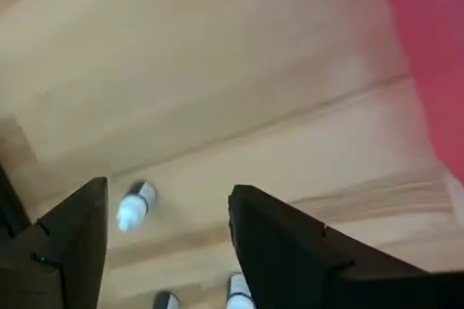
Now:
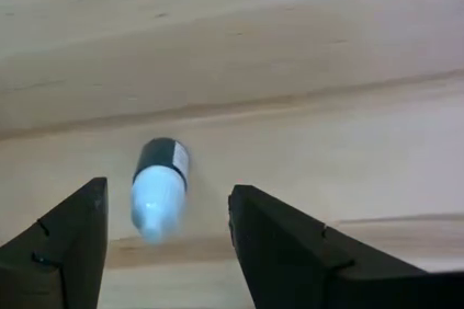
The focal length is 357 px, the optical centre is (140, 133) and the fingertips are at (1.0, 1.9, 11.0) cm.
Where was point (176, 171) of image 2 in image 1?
[142, 199]
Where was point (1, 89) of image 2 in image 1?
[56, 170]
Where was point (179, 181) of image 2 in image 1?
[144, 205]
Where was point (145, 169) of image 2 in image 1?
[124, 199]
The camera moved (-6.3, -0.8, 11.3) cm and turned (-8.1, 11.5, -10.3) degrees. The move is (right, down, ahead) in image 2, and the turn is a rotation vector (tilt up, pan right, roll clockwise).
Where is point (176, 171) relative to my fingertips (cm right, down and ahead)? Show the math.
Same point in image 1: (142, 199)
Lens distortion: small
Corrected for the turn = (142, 199) rotated by (8.1, -11.5, 10.3) degrees = (63, 142)
Disparity in x = 63 - 176 = -113 px
Pixels from centre = 63 - 140 = -77 px
Depth = (focal length * move right - pixels from centre * move ahead) / disparity = (357 * (-6.3) - (-77) * 11.3) / (-113) = (-2249.1 - (-870.1)) / (-113) = -1379 / (-113) = 12.2 cm
Right of the camera = (x - centre x) * depth / focal length = (176 - 140) * 12.2 / 357 = 1.2 cm
Down from the camera = (y - centre y) * depth / focal length = (171 - 133) * 12.2 / 357 = 1.3 cm
From the fingertips = (right, down, depth) - fingertips = (1.2, 1.3, 12.2) - (1.0, 1.9, 11.0) = (0.2, -0.6, 1.2) cm
Between the fingers? maybe
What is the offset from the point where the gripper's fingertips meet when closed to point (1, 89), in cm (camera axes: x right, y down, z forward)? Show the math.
Same point in image 1: (56, 170)
Lens distortion: small
Corrected for the turn = (56, 170) rotated by (8.1, -11.5, 10.3) degrees = (-25, 97)
Disparity in x = -25 - 1 = -26 px
Pixels from centre = -25 - 140 = -165 px
Depth = (focal length * move right - pixels from centre * move ahead) / disparity = (357 * (-6.3) - (-165) * 11.3) / (-26) = (-2249.1 - (-1864.5)) / (-26) = -384.6 / (-26) = 14.8 cm
Right of the camera = (x - centre x) * depth / focal length = (1 - 140) * 14.8 / 357 = -5.8 cm
Down from the camera = (y - centre y) * depth / focal length = (89 - 133) * 14.8 / 357 = -1.8 cm
From the fingertips = (right, down, depth) - fingertips = (-5.8, -1.8, 14.8) - (1.0, 1.9, 11.0) = (-6.8, -3.7, 3.8) cm
Between the fingers? no
